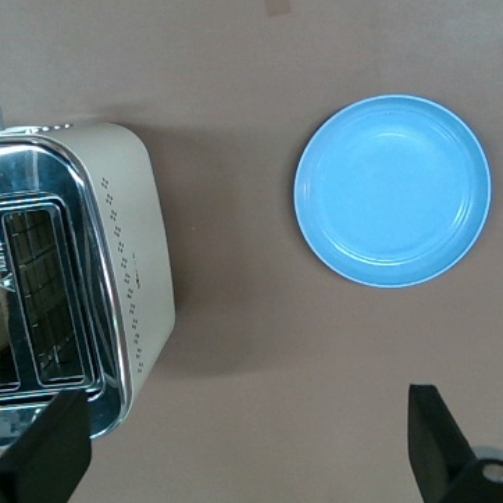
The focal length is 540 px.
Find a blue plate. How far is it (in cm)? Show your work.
Location: (391, 181)
Edge pixels: (295, 191), (489, 191)
Span in pixels = 489 − 295 = 194 px
Actual span ≈ 19.8 cm
Depth = focal length × actual span / span in pixels = 540 × 19.8 / 194 = 55.1 cm
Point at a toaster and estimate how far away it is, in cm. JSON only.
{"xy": [61, 195], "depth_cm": 38.6}
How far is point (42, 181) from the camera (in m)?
0.383
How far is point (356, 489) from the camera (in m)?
0.636
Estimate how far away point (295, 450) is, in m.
0.627
